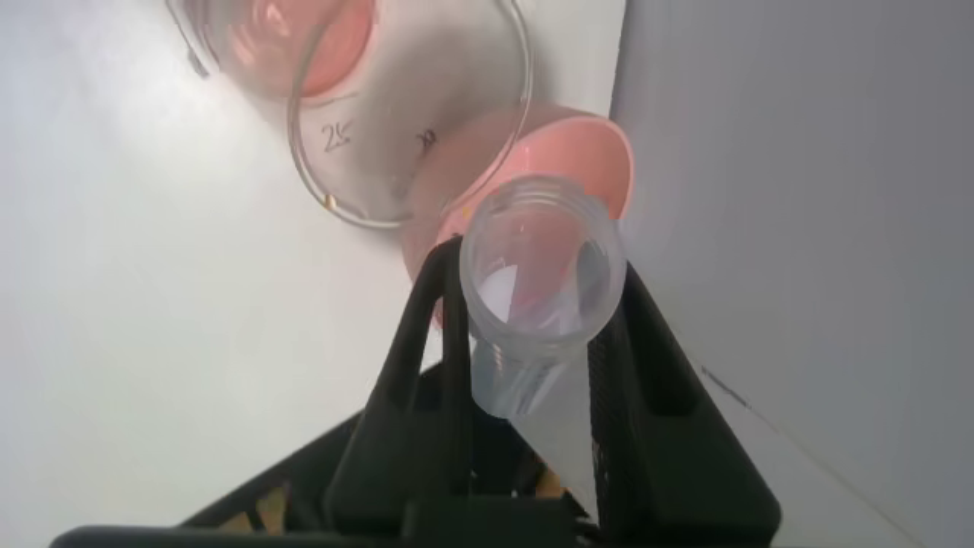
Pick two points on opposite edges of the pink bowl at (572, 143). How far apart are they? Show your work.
True size: about 12.7 cm
Edge pixels: (413, 207), (629, 144)
Size in pixels = sqrt((629 - 413)^2 + (207 - 144)^2) = 225 px
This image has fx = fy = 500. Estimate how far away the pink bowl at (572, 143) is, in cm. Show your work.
Distance = focal length * true size / size in pixels = 500 * 12.7 / 225 = 28.2 cm
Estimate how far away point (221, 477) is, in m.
0.347
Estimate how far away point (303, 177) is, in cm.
24.8
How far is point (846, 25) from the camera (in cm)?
22.5
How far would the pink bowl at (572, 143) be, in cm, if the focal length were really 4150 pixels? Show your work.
Distance = focal length * true size / size in pixels = 4150 * 12.7 / 225 = 234.2 cm
